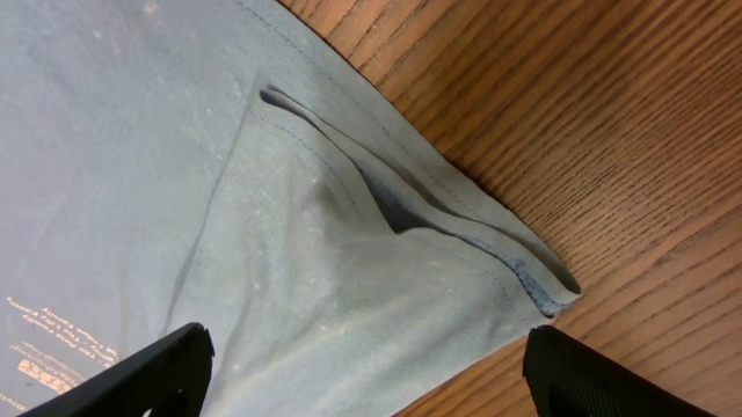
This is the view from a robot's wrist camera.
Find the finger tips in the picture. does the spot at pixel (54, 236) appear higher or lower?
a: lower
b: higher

b

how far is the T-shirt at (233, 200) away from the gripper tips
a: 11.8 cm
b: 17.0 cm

a

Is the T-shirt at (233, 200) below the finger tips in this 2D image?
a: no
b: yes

a

